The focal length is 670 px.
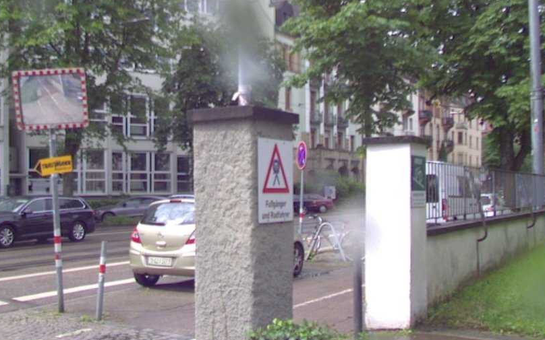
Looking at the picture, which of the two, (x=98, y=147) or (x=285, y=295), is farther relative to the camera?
(x=98, y=147)

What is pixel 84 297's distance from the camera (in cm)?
1053

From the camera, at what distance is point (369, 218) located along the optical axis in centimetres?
687

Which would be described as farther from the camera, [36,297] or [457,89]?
[457,89]

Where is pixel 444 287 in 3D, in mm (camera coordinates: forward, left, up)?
(7838, -1903, -1290)

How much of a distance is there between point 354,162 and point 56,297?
198ft

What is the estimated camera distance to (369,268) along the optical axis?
271 inches

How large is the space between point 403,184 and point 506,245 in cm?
474

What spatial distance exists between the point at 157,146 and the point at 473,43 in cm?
2388

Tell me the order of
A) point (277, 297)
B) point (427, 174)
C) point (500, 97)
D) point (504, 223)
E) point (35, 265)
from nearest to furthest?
point (427, 174)
point (277, 297)
point (504, 223)
point (35, 265)
point (500, 97)

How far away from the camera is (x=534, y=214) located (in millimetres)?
13718

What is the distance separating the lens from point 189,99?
124 ft

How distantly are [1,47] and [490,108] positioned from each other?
72.8 feet

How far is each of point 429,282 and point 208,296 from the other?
4.23 meters

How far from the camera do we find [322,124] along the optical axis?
67318mm

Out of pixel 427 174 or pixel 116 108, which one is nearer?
pixel 427 174

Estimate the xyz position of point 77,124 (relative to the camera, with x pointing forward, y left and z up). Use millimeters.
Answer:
(8164, 2424, 552)

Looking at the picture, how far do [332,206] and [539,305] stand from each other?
139 ft

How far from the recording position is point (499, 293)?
8.50 m

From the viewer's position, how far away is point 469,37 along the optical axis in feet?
95.5

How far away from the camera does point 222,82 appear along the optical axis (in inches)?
1486

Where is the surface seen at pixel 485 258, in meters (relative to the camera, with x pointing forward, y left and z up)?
(9.58, -2.85, -1.17)

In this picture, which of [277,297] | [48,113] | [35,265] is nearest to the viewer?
[277,297]
